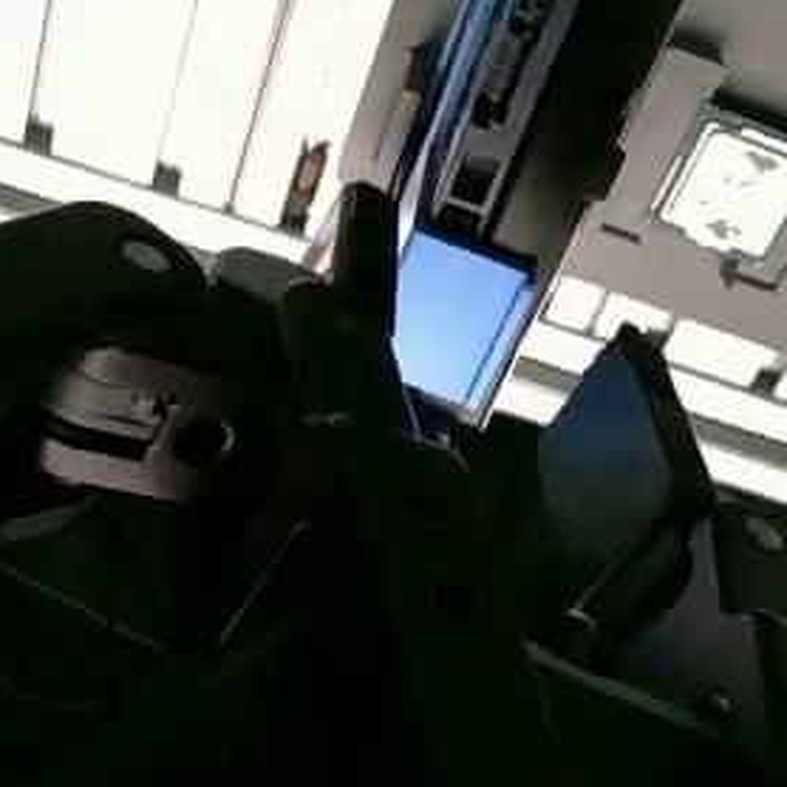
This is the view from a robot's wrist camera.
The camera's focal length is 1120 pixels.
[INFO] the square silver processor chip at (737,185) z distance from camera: 31cm
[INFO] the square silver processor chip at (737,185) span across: 3cm
